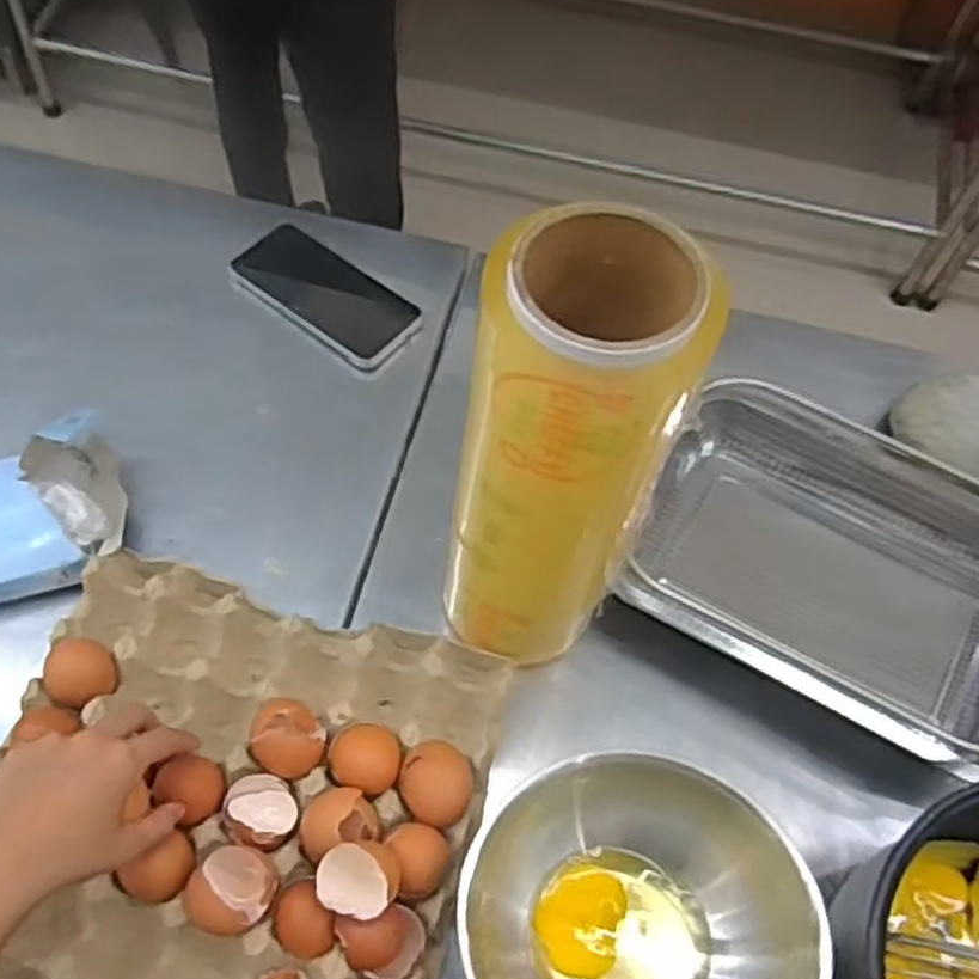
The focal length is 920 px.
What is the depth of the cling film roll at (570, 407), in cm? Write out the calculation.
Opposite edges: (650, 212), (460, 642)
Real size ≈ 26.9 cm
Size in pixels = √((650 − 460)² + (642 − 212)²) = 470 px
Distance from the camera = focal length × real size ÷ size in pixels = 920 × 26.9 ÷ 470 = 52.7 cm
